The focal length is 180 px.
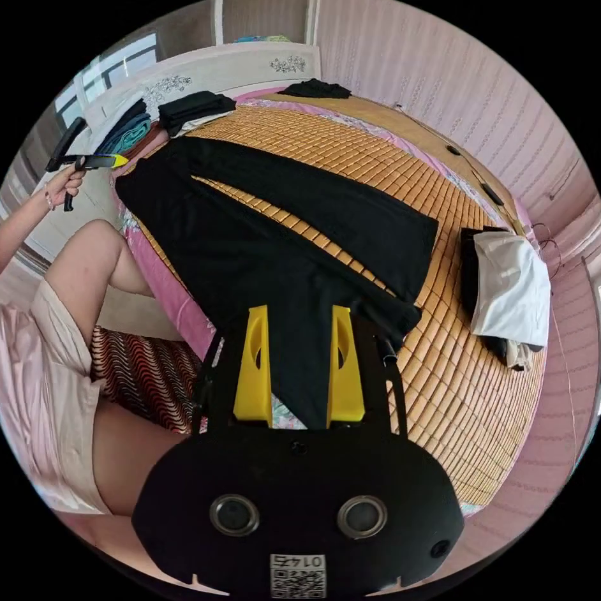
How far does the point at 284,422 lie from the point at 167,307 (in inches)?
10.39

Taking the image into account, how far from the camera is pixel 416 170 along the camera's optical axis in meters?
0.406

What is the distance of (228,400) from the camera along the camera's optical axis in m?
0.060

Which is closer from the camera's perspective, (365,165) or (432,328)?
(432,328)

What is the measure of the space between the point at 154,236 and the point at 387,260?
44.8cm

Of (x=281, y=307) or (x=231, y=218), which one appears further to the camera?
(x=231, y=218)

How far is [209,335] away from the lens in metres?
0.232

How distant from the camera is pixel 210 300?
0.788 feet

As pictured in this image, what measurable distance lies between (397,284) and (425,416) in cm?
20.7

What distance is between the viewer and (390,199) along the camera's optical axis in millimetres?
331

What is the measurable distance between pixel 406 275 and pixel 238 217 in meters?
0.305

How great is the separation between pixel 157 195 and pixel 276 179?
0.316 m

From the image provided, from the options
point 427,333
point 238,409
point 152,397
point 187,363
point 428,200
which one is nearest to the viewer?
point 238,409

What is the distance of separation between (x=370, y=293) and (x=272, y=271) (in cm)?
14.6

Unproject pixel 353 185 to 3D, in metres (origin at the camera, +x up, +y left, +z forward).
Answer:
(0.252, -0.115, 0.340)

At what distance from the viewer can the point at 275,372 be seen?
0.213m

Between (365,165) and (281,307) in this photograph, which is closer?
(281,307)

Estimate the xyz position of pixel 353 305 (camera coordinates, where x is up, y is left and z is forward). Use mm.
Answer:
(-7, -74, 243)

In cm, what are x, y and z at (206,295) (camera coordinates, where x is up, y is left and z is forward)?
(0.9, 13.9, 24.3)

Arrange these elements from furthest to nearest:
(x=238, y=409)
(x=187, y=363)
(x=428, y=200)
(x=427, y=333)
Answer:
(x=187, y=363)
(x=428, y=200)
(x=427, y=333)
(x=238, y=409)

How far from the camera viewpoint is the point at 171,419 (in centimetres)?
30.6

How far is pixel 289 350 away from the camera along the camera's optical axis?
0.222 meters

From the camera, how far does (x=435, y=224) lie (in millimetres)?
316
